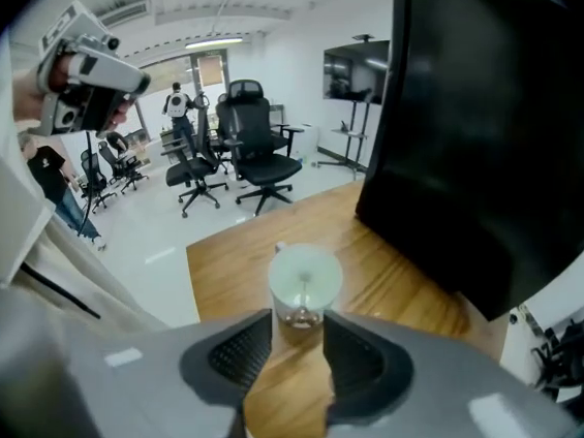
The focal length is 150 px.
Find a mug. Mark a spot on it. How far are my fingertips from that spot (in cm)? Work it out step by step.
Where the fingertips would meet: pixel (285, 311), depth: about 10.7 cm
Mug: pixel (305, 275), depth: about 16.4 cm
Ahead = object depth - fingertip depth = 16.4 - 10.7 = 5.7 cm
Right of the fingertips: about 1.8 cm
Down from the fingertips: about -1.3 cm
Distance = sqrt(ahead^2 + right^2 + down^2) = sqrt(5.7^2 + 1.8^2 + (-1.3)^2) = 6.1 cm
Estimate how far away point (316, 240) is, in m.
0.323
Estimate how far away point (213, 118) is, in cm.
358.6
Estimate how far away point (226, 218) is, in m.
1.500
